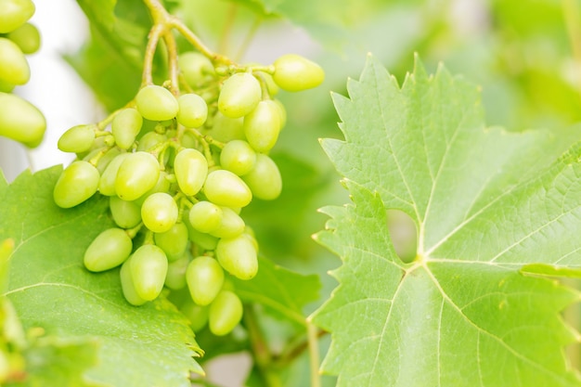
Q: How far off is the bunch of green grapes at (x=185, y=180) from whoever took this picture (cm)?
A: Around 36.1 cm.
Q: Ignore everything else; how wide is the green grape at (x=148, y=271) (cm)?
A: 1.2 cm
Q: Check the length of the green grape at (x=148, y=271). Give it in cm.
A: I'd put the green grape at (x=148, y=271) at 1.9 cm.
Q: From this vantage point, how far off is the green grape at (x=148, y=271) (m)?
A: I'd estimate 0.356 m.
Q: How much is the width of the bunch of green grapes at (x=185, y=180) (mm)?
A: My estimate is 94 mm.
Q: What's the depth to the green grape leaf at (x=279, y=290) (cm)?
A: Looks like 44.1 cm.
